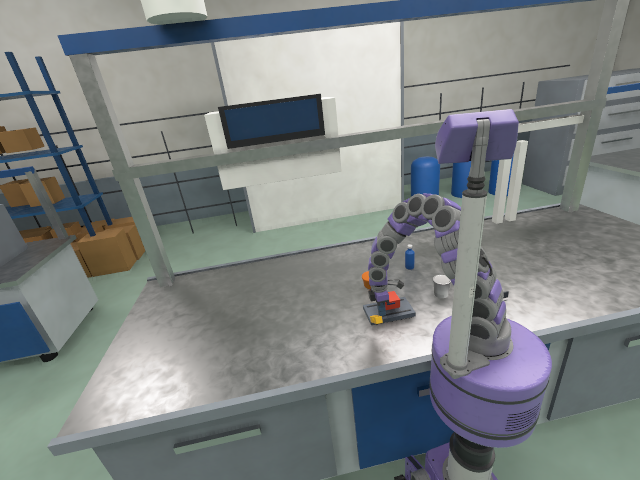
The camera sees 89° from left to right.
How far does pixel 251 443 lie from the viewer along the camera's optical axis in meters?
1.456

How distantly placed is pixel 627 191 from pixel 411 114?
11.250 ft

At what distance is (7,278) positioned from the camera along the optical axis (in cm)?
256.7

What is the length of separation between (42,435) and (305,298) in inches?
84.37

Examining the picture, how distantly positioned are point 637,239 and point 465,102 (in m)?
4.736

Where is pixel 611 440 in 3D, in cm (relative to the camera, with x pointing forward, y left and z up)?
(179.5, -161.3, -110.9)

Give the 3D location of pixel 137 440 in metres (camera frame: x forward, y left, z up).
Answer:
(1.332, 0.749, -0.823)

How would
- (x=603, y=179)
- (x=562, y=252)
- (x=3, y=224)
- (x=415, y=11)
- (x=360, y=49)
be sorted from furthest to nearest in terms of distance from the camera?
(x=360, y=49) > (x=603, y=179) > (x=3, y=224) > (x=562, y=252) > (x=415, y=11)

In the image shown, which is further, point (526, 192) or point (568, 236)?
point (526, 192)

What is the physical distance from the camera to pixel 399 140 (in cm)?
480.8

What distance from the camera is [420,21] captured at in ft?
17.168

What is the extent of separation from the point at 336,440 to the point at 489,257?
1332 millimetres

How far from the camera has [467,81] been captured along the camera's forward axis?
18.858ft

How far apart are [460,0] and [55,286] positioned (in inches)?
149.92

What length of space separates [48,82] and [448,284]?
195.26 inches

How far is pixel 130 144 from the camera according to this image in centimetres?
526.1

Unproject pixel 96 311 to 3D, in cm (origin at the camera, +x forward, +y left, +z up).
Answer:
(354.1, 243.8, -78.0)

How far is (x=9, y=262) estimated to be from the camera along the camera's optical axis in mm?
2856

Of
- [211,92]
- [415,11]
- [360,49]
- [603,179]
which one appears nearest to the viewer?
[415,11]

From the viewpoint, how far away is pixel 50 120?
4.942 metres

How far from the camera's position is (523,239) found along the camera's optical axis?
209.4cm

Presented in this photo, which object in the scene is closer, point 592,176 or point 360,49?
point 592,176

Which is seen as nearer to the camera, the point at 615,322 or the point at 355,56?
the point at 615,322
